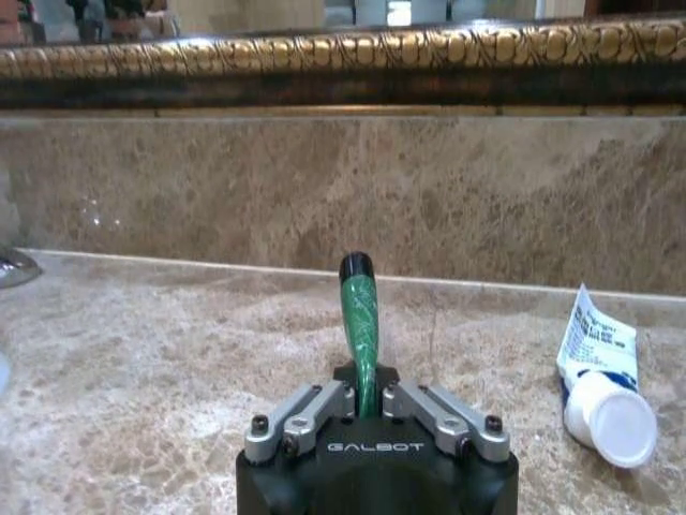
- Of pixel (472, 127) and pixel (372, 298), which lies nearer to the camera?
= pixel (372, 298)
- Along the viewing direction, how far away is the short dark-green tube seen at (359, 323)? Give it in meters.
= 0.212
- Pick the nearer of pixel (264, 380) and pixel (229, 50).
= pixel (264, 380)
